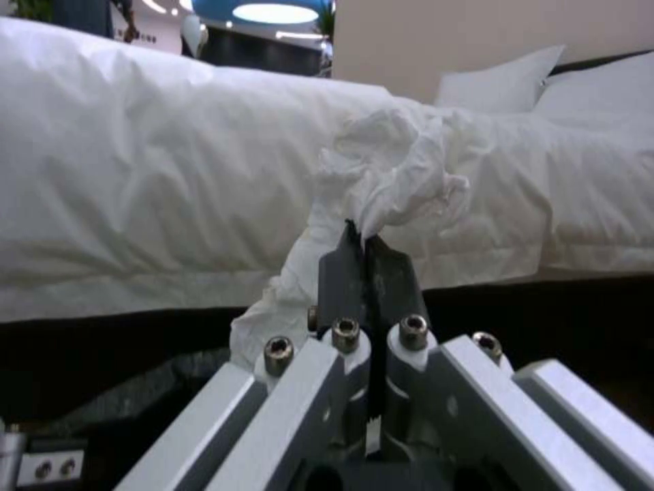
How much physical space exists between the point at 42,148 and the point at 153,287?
0.151 meters

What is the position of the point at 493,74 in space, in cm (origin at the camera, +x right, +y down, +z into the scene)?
(81.0, -63.1, 162.5)

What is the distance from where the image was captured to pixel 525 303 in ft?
2.178

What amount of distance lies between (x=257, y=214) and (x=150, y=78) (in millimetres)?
161

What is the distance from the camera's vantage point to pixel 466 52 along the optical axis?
2020mm

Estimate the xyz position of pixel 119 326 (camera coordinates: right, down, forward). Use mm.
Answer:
(-263, 76, 415)

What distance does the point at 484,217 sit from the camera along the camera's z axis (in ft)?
1.730

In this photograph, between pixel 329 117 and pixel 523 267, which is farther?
pixel 523 267

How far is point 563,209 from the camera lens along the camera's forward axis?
571mm

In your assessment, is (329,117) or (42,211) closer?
(42,211)

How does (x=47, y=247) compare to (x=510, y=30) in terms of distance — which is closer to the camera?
(x=47, y=247)

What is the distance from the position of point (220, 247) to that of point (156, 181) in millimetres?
90

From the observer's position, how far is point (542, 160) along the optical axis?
0.563 meters

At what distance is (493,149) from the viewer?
53.1 cm

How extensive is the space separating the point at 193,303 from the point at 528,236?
1.735 feet

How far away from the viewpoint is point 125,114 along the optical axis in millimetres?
346

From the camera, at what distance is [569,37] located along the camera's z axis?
1.467 meters

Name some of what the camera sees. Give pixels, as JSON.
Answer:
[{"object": "crumpled white tissue", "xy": [389, 177]}]
